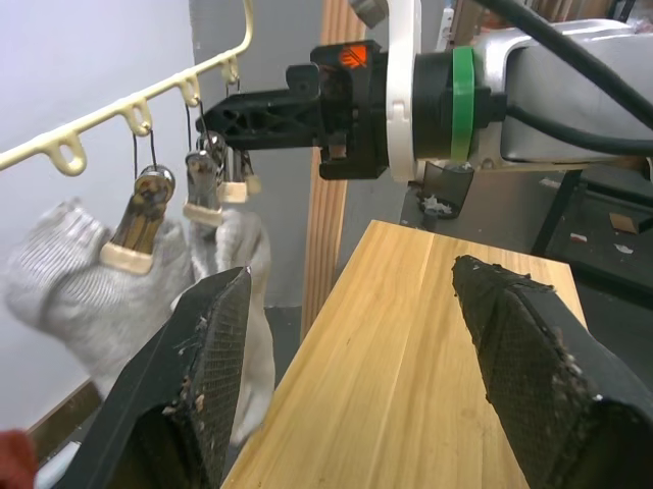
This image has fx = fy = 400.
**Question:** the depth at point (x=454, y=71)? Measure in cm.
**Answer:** The depth is 15.8 centimeters.

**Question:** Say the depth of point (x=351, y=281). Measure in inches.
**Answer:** It's about 19.3 inches away.

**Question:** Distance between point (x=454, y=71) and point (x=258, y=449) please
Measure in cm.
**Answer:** My estimate is 29.0 centimeters.

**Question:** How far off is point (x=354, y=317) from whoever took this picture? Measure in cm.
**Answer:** Depth: 43.6 centimeters.

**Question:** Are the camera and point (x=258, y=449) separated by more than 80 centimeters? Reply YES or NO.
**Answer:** NO.

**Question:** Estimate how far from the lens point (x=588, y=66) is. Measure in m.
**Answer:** That's 0.129 meters.

